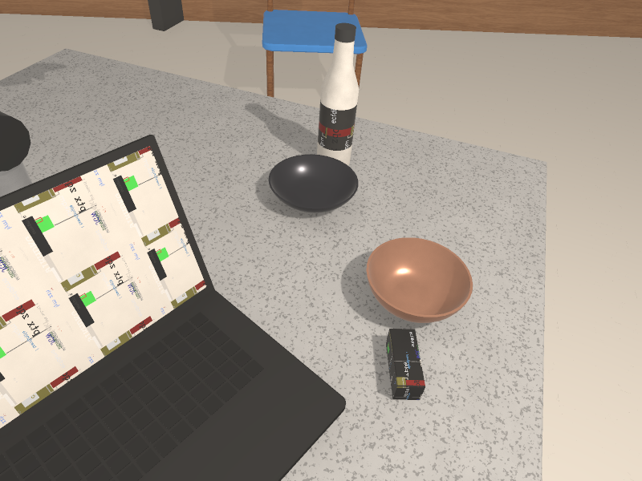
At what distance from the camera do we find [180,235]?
536 millimetres

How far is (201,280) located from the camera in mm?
572

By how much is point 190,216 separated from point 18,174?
0.732 ft

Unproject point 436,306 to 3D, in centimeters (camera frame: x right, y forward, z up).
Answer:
(14.9, 60.0, -8.5)

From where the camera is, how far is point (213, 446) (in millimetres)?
450

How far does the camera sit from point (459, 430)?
1.602 ft

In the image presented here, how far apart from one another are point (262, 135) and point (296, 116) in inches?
3.90

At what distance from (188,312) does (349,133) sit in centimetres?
39.5

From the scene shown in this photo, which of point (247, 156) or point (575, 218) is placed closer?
point (247, 156)

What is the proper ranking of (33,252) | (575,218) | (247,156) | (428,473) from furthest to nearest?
(575,218) → (247,156) → (428,473) → (33,252)

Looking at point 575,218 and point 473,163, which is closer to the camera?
point 473,163

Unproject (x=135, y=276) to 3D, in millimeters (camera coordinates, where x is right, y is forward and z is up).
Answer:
(-203, 507, -40)

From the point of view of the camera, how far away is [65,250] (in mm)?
448

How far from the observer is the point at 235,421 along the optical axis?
469 millimetres

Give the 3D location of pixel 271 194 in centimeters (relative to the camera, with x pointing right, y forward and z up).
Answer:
(-8.0, 75.2, 7.5)

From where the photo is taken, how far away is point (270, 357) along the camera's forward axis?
1.719 feet

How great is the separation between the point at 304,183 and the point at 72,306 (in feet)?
1.350

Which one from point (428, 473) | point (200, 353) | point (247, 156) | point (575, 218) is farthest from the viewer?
point (575, 218)

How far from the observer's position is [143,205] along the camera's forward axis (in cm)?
49.5

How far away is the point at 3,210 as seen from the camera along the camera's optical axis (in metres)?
0.403

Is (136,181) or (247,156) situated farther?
(247,156)

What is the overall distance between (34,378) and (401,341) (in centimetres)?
37.9

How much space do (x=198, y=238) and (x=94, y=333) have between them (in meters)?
0.217
